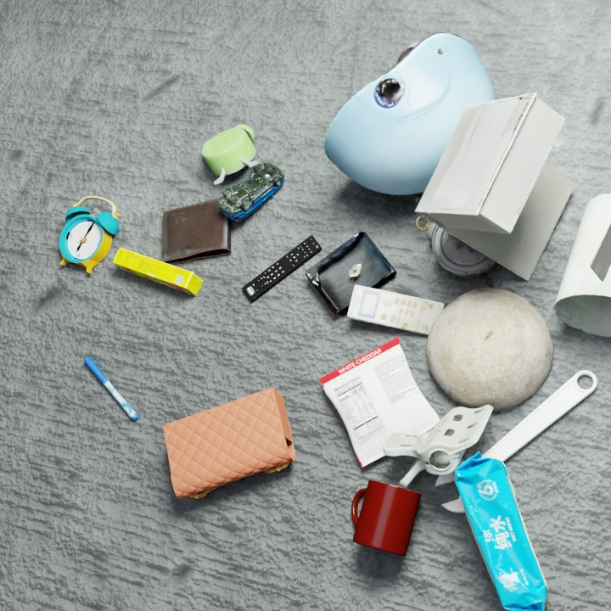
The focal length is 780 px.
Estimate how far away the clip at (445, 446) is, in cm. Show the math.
Edges: (385, 454), (493, 408)
True span ≈ 15.5 cm
Span in pixels = √((493 − 385)² + (454 − 408)²) = 117 px
Depth = focal length × true span / span in pixels = 780 × 15.5 / 117 = 103.3 cm
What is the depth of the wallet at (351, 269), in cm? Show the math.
Edges: (320, 295), (380, 251)
True span ≈ 11.3 cm
Span in pixels = √((380 − 320)² + (295 − 251)²) = 74 px
Depth = focal length × true span / span in pixels = 780 × 11.3 / 74 = 119.1 cm
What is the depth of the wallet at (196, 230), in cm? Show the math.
Edges: (162, 230), (230, 230)
True span ≈ 11.2 cm
Span in pixels = 230 − 162 = 68 px
Depth = focal length × true span / span in pixels = 780 × 11.2 / 68 = 128.5 cm
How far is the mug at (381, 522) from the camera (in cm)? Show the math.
Edges: (390, 484), (373, 548)
True span ≈ 8.9 cm
Span in pixels = √((390 − 373)² + (548 − 484)²) = 66 px
Depth = focal length × true span / span in pixels = 780 × 8.9 / 66 = 105.2 cm
